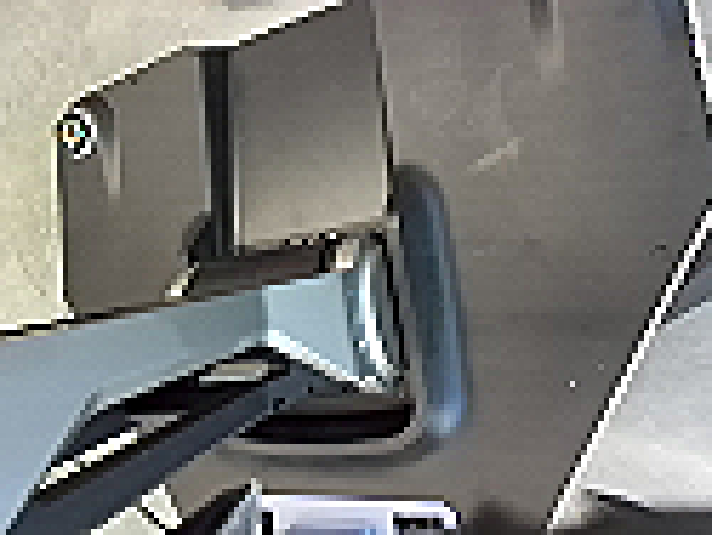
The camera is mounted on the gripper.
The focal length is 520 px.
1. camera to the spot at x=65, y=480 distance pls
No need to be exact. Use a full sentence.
Looking through the camera, the spot at x=65, y=480 is about 0.18 meters away.
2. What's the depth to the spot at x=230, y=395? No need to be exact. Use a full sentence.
The image puts the spot at x=230, y=395 at a depth of 0.26 meters.
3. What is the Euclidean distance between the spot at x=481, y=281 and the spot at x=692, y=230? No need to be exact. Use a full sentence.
The segment joining the spot at x=481, y=281 and the spot at x=692, y=230 has a length of 0.14 meters.
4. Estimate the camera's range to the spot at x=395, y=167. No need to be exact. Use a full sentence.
In camera coordinates, the spot at x=395, y=167 has a depth of 0.43 meters.
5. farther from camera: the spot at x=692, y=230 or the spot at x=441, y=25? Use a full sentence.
Of the spot at x=692, y=230 and the spot at x=441, y=25, the more remote from the camera is the spot at x=441, y=25.
